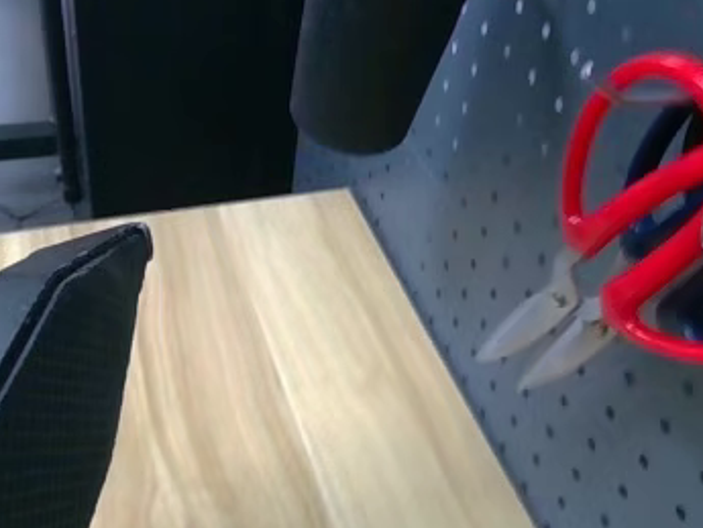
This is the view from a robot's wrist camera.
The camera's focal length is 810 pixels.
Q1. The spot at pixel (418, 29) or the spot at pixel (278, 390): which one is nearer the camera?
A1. The spot at pixel (418, 29)

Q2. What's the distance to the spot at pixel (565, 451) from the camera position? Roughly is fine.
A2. 39 cm

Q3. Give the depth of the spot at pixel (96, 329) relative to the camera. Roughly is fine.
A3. 9 cm

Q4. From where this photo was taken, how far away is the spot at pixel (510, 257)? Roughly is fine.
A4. 41 cm

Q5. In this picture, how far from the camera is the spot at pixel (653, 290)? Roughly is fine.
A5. 22 cm

